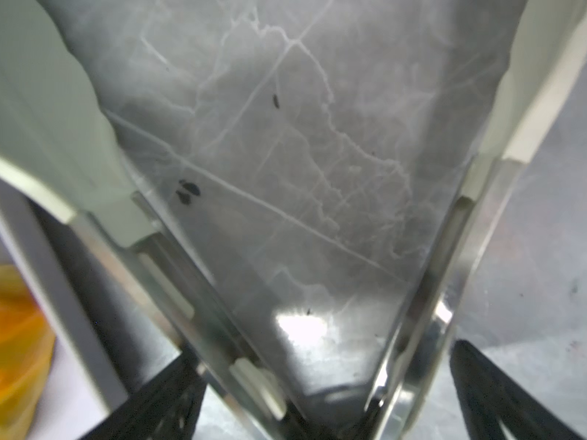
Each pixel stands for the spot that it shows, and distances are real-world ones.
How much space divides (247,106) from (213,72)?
0.044ft

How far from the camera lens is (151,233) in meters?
0.08

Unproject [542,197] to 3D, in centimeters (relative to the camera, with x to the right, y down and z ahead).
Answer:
(8.7, -0.7, 7.5)

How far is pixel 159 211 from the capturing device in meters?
0.09

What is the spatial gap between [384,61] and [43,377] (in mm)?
154

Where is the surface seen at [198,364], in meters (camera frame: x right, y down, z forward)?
(-0.027, 0.040, 0.079)

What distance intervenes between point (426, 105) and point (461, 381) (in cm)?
8.9

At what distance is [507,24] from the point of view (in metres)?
0.06

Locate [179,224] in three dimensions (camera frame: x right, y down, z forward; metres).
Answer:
(-0.038, 0.001, 0.092)

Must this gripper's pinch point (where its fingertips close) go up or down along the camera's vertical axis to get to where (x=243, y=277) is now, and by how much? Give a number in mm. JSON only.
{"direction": "up", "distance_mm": 28}

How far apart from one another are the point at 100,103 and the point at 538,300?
0.544 feet

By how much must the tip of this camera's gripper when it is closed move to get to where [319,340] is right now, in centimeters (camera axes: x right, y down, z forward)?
(-0.2, -0.4, 0.3)

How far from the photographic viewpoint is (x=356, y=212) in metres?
0.08

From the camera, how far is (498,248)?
0.08 m

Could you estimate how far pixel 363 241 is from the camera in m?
0.09

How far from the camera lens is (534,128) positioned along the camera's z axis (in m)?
0.05

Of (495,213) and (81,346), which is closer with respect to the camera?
(495,213)

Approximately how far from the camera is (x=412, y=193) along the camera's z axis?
8.0cm

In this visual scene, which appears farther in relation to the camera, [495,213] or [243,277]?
[243,277]

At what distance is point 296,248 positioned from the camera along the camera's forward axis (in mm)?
89

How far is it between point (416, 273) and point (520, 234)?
0.04m

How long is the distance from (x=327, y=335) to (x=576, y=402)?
11.5 centimetres

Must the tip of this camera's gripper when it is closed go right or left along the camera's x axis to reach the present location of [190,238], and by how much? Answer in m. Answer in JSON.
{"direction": "left", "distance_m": 0.048}

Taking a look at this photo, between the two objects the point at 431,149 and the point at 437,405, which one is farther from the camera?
the point at 437,405

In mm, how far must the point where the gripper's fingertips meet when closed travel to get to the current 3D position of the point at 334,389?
20
